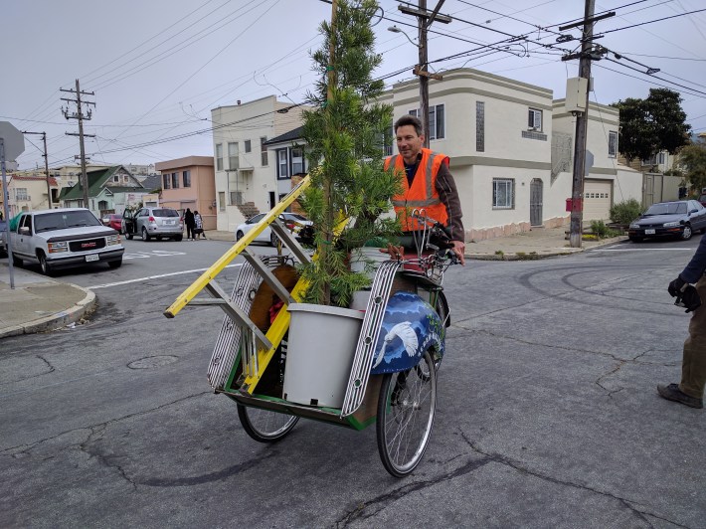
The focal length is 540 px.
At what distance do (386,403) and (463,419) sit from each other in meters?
1.28

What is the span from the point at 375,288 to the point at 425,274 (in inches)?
36.4

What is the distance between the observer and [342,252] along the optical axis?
11.2 feet

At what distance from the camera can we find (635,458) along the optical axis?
3.38 metres

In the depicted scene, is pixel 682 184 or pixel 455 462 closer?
pixel 455 462

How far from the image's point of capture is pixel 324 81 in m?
3.37

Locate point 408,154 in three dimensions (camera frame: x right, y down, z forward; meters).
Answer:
(0.43, -0.85, 4.14)

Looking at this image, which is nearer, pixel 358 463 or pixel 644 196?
pixel 358 463

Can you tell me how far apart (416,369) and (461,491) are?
799mm

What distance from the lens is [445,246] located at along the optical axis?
4230 millimetres

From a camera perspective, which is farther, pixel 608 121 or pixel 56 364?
pixel 608 121

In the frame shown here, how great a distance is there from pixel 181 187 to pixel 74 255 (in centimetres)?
3234

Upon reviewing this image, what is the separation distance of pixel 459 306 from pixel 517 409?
4.10 metres

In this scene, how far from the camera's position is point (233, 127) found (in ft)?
128

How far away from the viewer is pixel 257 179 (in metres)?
37.6

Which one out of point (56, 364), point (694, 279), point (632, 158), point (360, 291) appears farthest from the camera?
point (632, 158)

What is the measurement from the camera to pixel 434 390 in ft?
12.1

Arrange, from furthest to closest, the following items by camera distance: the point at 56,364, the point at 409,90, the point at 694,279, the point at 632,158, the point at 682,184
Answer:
the point at 632,158, the point at 682,184, the point at 409,90, the point at 56,364, the point at 694,279

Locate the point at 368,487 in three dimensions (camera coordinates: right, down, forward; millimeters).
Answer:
(91, 1315, 3156)

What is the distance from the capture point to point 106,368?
5.95 m

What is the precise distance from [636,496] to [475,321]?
4322 millimetres

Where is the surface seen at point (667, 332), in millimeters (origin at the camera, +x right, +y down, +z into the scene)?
(3704, 802, 6305)

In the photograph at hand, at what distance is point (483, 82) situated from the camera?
2234 cm
